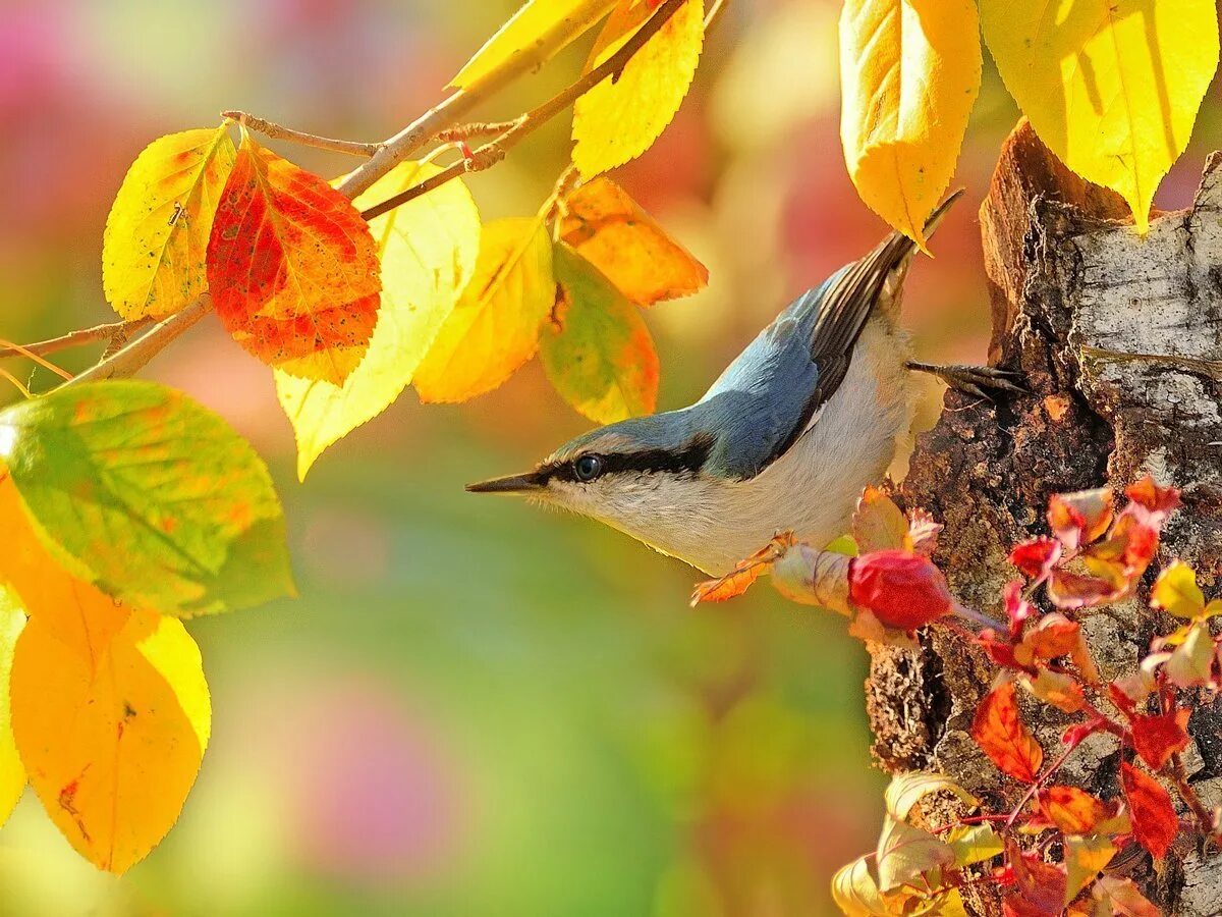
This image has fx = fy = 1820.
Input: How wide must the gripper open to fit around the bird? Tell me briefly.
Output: Close to 4.4 centimetres.
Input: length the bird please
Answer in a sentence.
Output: My estimate is 12.3 centimetres.
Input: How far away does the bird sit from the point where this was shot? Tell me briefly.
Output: Roughly 39.9 centimetres.
